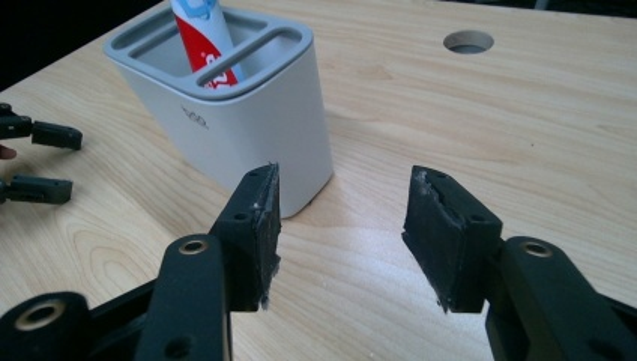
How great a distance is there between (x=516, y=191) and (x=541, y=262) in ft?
0.60

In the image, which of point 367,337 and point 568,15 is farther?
point 568,15

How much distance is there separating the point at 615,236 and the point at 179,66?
301 millimetres

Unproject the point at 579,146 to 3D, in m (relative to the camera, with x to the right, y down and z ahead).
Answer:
(0.191, -0.025, 0.237)

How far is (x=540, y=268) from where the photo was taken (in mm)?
62

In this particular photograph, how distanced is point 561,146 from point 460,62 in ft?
0.43

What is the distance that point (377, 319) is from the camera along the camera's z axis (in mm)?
185

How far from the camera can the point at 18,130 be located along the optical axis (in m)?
0.31

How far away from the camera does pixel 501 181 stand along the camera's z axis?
9.04 inches

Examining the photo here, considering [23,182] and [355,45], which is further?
[355,45]

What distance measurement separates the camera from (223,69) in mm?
177

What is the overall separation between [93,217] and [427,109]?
30.5 centimetres

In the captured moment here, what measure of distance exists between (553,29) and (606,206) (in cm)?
22.8

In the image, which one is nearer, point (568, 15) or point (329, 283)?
point (329, 283)

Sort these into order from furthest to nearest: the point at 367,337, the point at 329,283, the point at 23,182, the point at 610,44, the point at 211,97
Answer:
the point at 610,44 > the point at 23,182 > the point at 329,283 > the point at 367,337 > the point at 211,97

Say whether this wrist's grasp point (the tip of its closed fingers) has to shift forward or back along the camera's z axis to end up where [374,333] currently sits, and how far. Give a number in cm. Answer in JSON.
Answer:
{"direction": "forward", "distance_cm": 6.9}

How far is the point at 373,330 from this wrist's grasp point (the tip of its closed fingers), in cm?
10.6

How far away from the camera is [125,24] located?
1.841 feet

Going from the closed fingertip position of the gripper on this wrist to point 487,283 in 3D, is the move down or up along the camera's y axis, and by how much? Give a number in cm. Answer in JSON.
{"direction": "down", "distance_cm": 1.7}

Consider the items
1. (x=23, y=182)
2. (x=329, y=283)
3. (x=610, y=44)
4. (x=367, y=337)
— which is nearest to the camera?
(x=367, y=337)

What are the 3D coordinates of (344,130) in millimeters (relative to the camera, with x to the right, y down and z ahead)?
(24, -44, 290)

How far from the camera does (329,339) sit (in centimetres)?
18.3

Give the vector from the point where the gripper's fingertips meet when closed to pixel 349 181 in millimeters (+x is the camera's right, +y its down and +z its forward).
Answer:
(15, -6, 141)

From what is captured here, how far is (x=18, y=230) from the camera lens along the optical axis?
0.927 ft

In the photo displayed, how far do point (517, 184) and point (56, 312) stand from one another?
251mm

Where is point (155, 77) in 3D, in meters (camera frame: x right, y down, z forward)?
(-0.088, -0.056, 0.176)

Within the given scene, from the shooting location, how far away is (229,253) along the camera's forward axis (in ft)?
0.24
